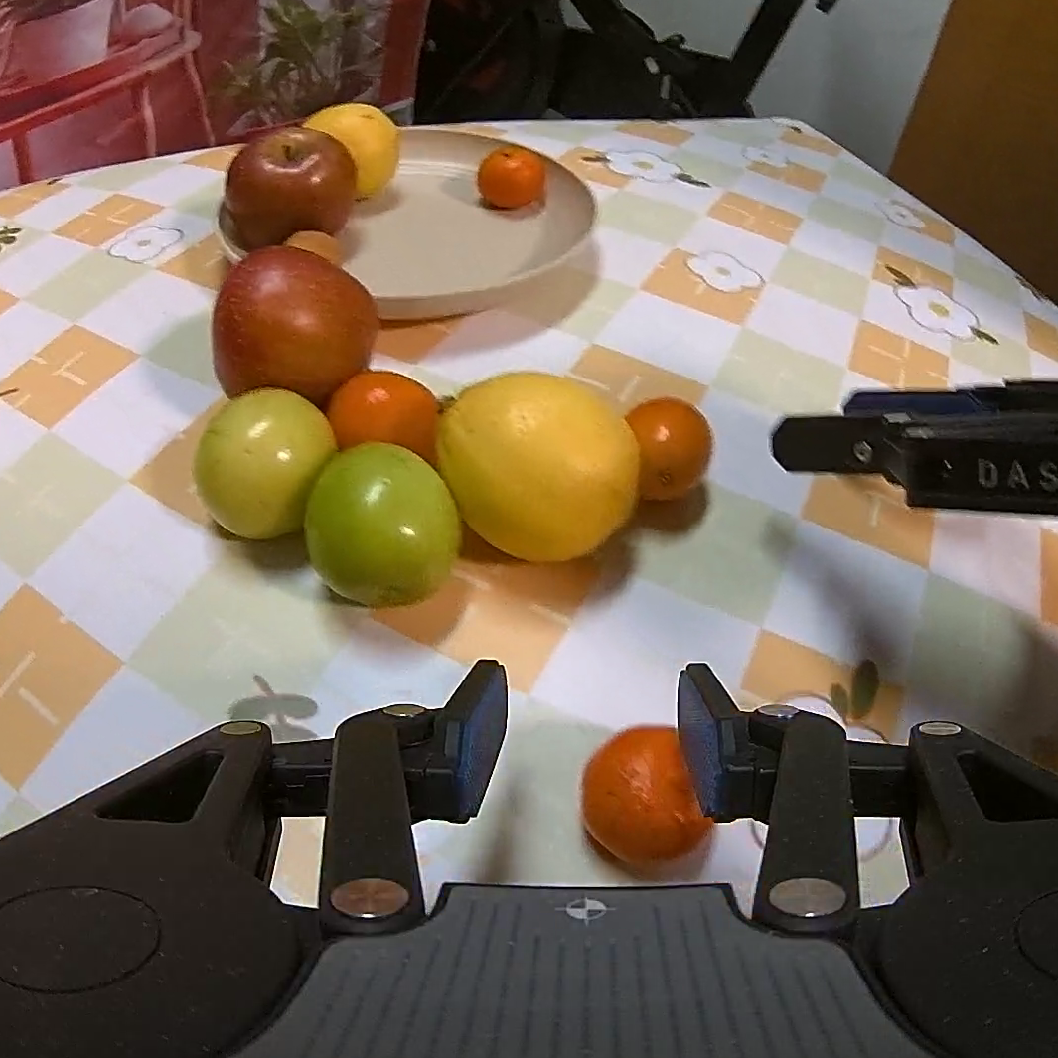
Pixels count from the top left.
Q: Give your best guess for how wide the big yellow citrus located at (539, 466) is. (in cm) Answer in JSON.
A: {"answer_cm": 5.6}
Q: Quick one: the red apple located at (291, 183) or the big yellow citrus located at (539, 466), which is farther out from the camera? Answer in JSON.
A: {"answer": "red apple"}
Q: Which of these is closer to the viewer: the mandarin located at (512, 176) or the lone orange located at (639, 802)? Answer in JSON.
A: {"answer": "lone orange"}
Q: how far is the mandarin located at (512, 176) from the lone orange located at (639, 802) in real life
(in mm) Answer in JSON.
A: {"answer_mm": 331}
